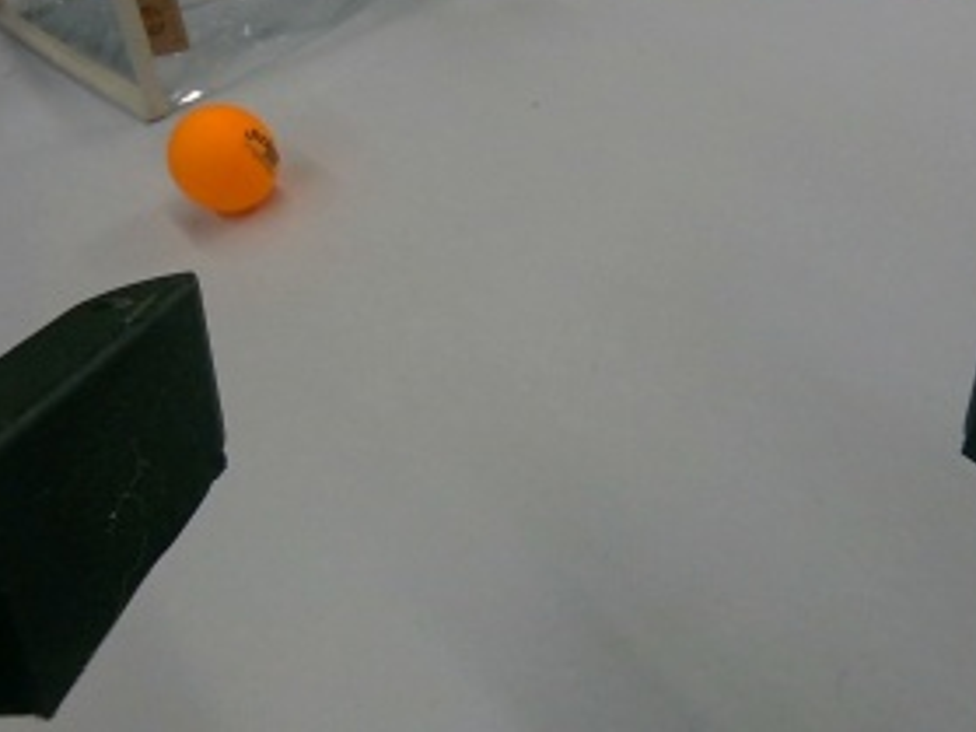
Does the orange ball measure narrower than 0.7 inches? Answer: nope
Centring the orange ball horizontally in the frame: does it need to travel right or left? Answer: right
